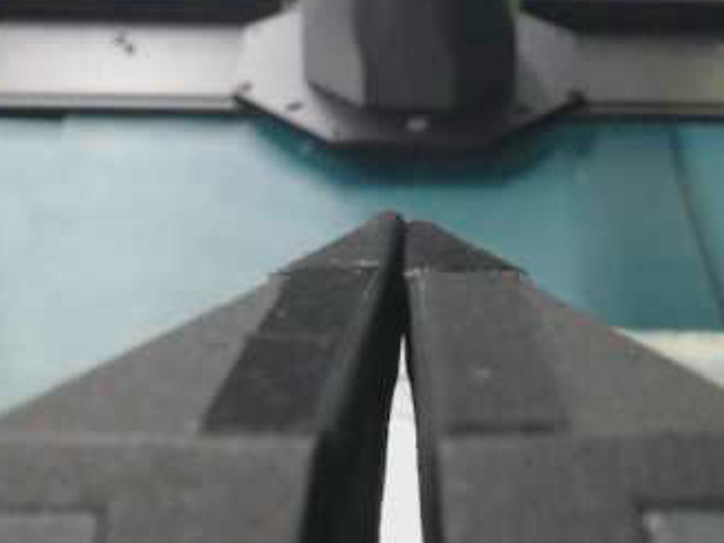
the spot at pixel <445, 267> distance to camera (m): 0.133
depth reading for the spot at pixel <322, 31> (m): 0.751
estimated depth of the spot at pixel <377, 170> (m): 0.742
